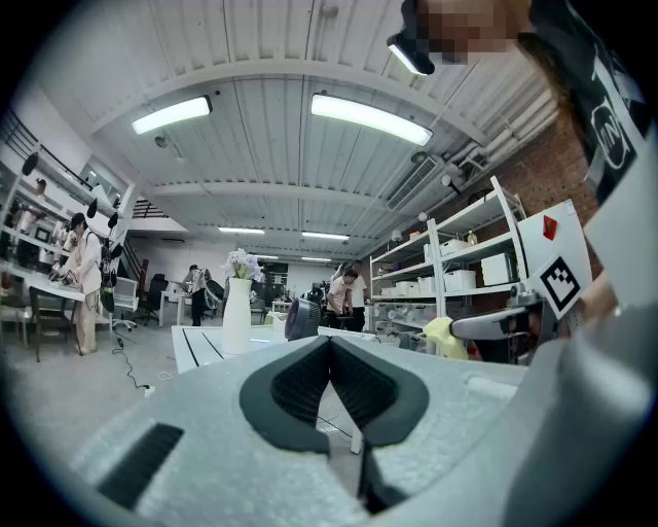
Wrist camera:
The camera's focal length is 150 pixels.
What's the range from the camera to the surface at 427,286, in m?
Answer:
It's 1.902 metres away.
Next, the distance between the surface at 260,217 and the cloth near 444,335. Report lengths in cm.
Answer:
Close to 420.1 centimetres.
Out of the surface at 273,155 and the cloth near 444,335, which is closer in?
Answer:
Looks like the cloth near 444,335.
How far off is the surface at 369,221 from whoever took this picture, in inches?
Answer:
Close to 149.4 inches.
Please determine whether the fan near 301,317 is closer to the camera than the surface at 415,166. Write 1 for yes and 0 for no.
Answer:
1
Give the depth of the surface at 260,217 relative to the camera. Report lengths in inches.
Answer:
Roughly 147.0 inches.
